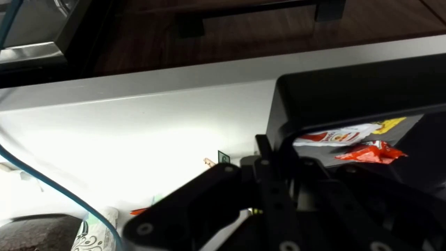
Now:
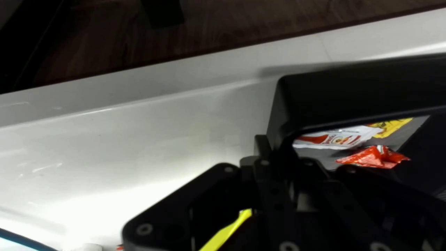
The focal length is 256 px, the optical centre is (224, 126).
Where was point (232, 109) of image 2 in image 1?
[237, 102]
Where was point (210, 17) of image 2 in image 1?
[224, 33]
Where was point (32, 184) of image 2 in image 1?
[84, 147]
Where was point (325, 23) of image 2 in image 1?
[307, 45]
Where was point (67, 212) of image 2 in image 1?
[101, 174]
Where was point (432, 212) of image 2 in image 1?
on the gripper
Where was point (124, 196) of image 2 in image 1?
[148, 163]
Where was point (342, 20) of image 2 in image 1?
[319, 44]
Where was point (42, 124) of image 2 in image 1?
[107, 102]
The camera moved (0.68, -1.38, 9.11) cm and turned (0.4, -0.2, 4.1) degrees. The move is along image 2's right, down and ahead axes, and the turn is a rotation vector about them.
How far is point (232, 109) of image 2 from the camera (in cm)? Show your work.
Same point in image 1: (237, 102)
Lens distortion: small
Corrected for the turn = (237, 102) rotated by (-0.4, 0.2, -4.1) degrees = (236, 103)
Parallax in y = 103 - 109 = -6 px, too small to triangulate
Estimated depth ≈ 20.3 cm
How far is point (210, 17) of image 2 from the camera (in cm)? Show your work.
Same point in image 1: (224, 33)
Lens distortion: small
Corrected for the turn = (224, 33) rotated by (-0.4, 0.2, -4.1) degrees = (218, 35)
Parallax in y = 35 - 17 = 18 px
Pixels from centre = 35 - 126 = -91 px
Depth = (focal length · move down - pixels from centre · move ahead) / parallax = (256 · (-1.38) - (-91) · 9.11) / 18 = (-353.28 - (-829.01)) / 18 = 475.73 / 18 = 26.4 cm
